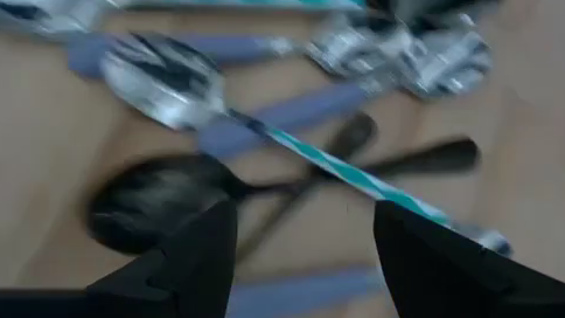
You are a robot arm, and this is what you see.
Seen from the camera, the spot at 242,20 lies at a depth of 184mm.
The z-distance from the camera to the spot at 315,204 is 184mm.
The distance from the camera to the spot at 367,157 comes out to 194mm.
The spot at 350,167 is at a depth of 179mm.
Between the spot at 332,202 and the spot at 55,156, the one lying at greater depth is the spot at 332,202.
